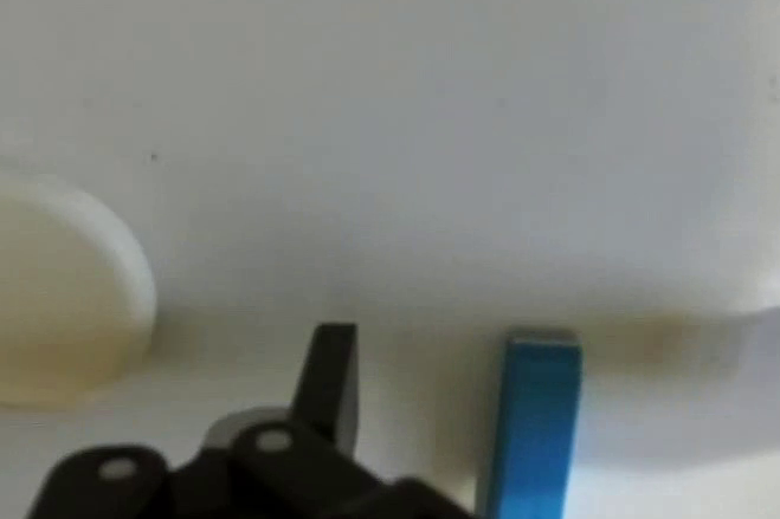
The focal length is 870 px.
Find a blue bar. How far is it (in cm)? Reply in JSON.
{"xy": [534, 435], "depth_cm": 16.6}
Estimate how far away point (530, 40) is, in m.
0.14
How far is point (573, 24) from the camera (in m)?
0.14
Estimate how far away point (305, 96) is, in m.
0.15
